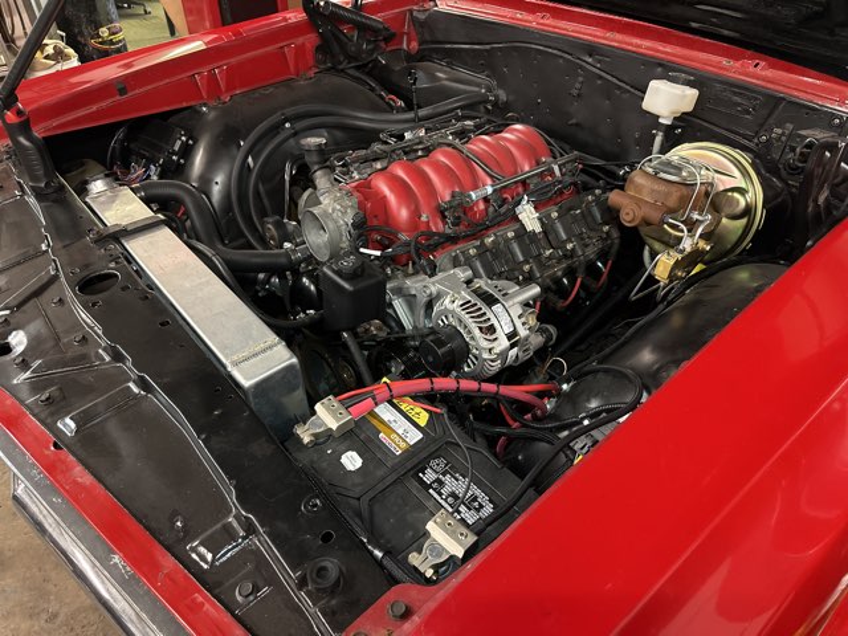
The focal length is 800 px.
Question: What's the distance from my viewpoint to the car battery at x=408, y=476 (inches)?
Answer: ~30.0 inches

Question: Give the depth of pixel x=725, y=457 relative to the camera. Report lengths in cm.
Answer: ~63.9 centimetres

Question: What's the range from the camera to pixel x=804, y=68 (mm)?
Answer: ~1093 millimetres

